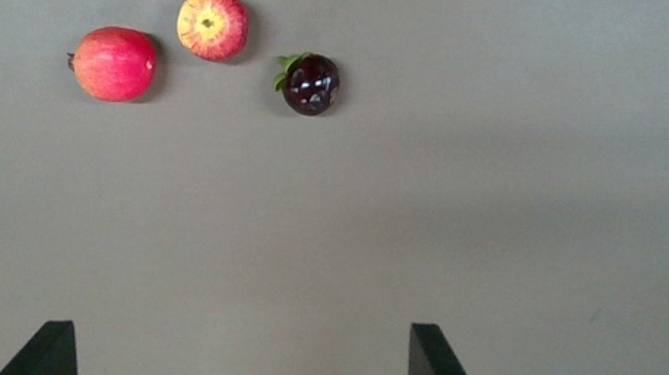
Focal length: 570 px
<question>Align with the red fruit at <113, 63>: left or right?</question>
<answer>Left.</answer>
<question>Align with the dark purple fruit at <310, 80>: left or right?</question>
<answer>Right.</answer>
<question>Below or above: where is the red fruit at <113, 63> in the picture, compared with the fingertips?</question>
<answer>Above.</answer>
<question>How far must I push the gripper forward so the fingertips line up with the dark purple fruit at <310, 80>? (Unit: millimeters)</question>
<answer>397 mm.</answer>
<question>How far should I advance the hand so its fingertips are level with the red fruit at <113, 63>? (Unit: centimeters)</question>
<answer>39.0 cm.</answer>
